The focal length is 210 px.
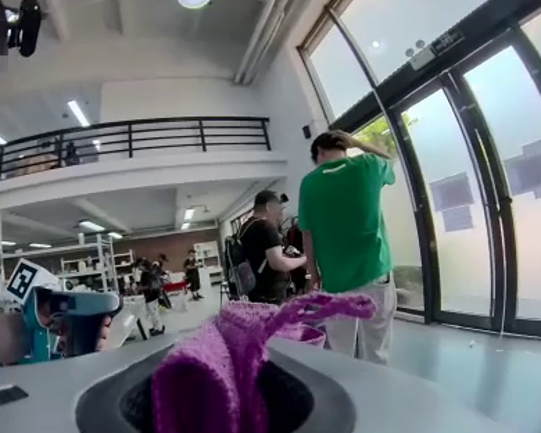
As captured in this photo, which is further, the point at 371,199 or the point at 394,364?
the point at 394,364

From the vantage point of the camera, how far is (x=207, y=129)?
3709 mm

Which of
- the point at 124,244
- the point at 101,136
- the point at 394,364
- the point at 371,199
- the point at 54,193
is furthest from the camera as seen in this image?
the point at 124,244

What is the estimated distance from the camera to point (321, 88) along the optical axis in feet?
10.856

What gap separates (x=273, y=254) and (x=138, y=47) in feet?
16.852

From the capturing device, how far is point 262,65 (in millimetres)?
4058

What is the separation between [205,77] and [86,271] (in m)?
4.511

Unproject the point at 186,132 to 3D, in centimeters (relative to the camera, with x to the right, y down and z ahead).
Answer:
(-150.0, -159.7, 353.6)

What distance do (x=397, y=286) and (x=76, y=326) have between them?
10.261ft

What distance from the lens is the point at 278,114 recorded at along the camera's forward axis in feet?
12.939

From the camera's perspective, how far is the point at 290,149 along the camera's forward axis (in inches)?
148.44

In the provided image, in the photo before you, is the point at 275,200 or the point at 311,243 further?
the point at 275,200

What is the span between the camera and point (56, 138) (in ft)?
7.944

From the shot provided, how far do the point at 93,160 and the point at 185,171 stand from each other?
1815 mm

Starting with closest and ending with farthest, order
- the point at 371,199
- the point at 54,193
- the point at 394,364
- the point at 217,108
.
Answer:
the point at 371,199 → the point at 394,364 → the point at 54,193 → the point at 217,108

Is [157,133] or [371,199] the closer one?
[371,199]

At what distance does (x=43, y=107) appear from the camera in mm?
2833

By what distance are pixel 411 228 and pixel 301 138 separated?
83.32 inches

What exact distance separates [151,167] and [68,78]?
3.048 meters

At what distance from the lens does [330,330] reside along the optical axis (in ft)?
3.715

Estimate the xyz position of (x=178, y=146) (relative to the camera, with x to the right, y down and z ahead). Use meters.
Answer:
(-1.603, -1.291, 3.401)

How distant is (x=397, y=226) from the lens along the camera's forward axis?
98.92 inches

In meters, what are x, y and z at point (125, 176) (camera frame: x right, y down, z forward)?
(-2.209, -0.658, 2.709)
